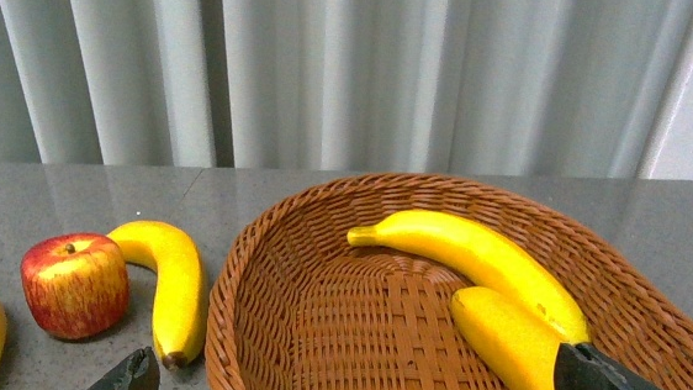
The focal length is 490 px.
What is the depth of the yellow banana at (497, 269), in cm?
36.5
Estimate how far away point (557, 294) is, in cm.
30.8
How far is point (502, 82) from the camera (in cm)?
60.2
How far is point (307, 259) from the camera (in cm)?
39.2
